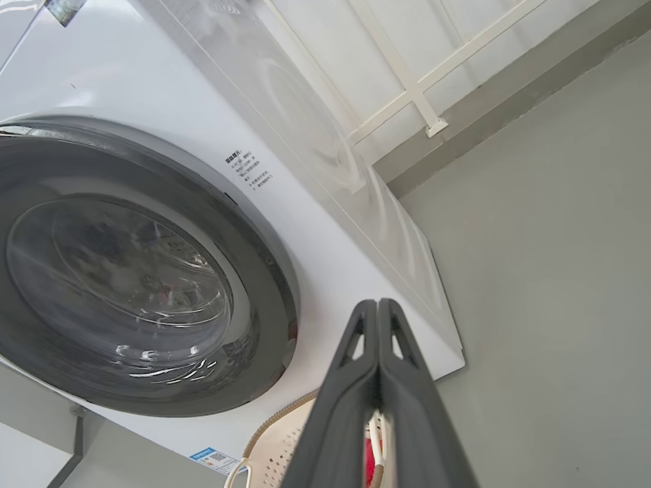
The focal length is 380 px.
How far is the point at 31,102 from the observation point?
16.83 inches

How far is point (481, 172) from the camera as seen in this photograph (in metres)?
1.093

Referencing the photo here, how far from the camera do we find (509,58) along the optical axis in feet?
4.290

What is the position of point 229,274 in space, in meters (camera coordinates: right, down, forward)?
(-0.125, 0.041, 0.502)

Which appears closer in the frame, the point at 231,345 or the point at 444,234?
the point at 231,345

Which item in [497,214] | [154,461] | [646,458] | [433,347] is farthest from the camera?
[154,461]

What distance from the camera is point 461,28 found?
1.218 m

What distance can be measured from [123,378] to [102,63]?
47.5 centimetres

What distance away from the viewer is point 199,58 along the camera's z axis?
1.367ft

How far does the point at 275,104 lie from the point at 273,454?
23.44 inches

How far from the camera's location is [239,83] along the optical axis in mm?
469

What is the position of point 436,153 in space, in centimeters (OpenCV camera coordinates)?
(36.9, -30.0, 124.7)

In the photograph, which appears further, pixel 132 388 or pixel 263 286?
pixel 132 388

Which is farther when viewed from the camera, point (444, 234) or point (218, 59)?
point (444, 234)

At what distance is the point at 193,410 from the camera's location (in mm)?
639

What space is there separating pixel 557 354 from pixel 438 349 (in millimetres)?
181

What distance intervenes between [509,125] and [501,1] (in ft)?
1.255

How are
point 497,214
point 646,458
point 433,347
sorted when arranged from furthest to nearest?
1. point 497,214
2. point 433,347
3. point 646,458

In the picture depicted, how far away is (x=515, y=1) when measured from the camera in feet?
3.839

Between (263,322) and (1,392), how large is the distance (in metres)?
1.860

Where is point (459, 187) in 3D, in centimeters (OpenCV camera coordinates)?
(40.8, -17.4, 112.3)

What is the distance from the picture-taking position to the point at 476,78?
4.439ft

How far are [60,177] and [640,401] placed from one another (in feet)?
2.411
